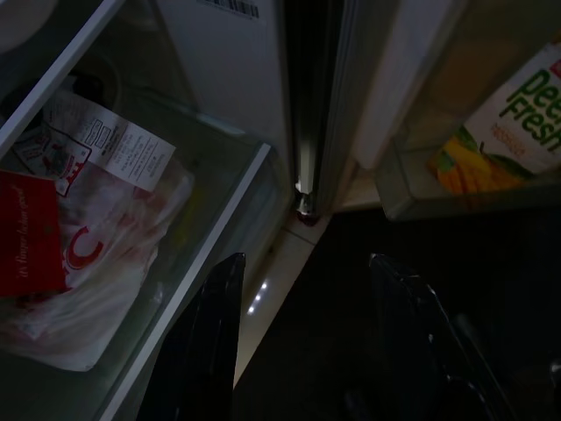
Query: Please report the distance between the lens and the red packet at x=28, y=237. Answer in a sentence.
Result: Seen from the camera, the red packet at x=28, y=237 lies at a depth of 25 centimeters.
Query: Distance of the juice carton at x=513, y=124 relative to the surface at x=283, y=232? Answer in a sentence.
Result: The distance from the surface at x=283, y=232 to the juice carton at x=513, y=124 is 55 centimeters.
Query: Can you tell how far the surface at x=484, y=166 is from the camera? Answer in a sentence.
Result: Along the camera's viewing axis, the surface at x=484, y=166 is 22 centimeters out.
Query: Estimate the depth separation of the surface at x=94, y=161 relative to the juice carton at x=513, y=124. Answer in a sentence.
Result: The depth offset of the surface at x=94, y=161 relative to the juice carton at x=513, y=124 is 9 centimeters.
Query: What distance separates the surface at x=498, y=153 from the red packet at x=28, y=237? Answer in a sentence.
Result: The distance of the surface at x=498, y=153 from the red packet at x=28, y=237 is about 31 centimeters.
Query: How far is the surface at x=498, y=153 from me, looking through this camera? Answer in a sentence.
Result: Judging by eye, the surface at x=498, y=153 is 20 centimeters from the camera.
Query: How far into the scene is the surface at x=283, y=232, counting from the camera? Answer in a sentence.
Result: From where the picture was taken, the surface at x=283, y=232 is about 72 centimeters away.
